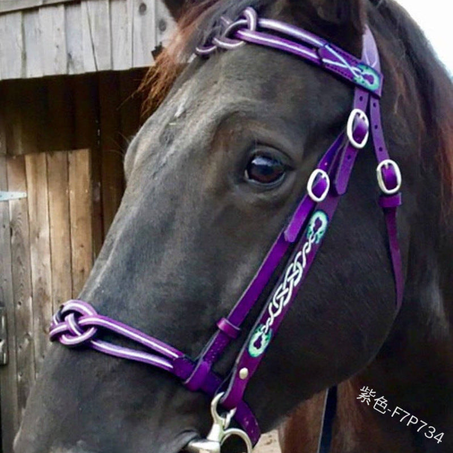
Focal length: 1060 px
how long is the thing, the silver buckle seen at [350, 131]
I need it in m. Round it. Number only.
0.04
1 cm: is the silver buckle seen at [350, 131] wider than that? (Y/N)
Y.
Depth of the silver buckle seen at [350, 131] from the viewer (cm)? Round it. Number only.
108
